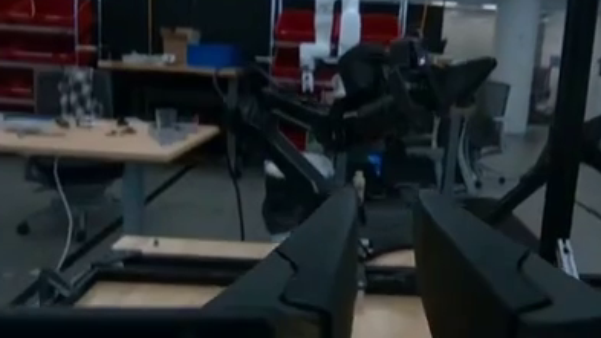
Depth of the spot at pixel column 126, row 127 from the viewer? About 9 ft from the camera.
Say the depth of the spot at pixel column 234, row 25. I'd say 16 ft.
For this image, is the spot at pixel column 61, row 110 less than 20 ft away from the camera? Yes
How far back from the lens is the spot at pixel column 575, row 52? The camera is 2 ft from the spot at pixel column 575, row 52.
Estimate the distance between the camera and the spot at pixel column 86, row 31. Depth: 17 ft.
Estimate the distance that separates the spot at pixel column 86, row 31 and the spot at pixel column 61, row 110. Best guess: 6 ft.
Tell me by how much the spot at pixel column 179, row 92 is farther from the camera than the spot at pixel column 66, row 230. by 4 ft
